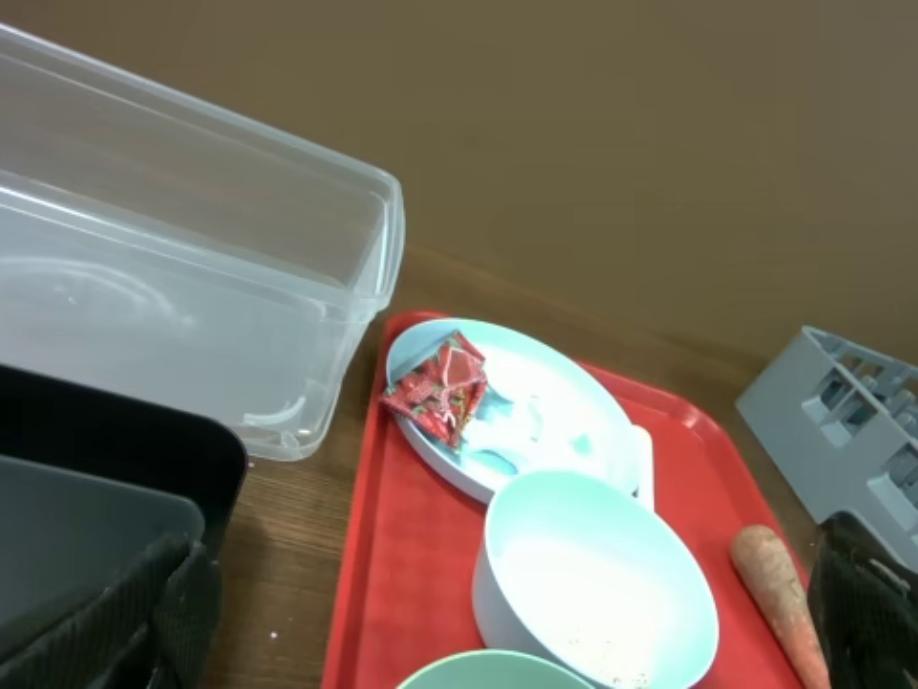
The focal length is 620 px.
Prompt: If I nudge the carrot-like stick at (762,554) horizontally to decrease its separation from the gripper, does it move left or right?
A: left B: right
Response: A

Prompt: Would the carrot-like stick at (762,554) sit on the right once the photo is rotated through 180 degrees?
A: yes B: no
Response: B

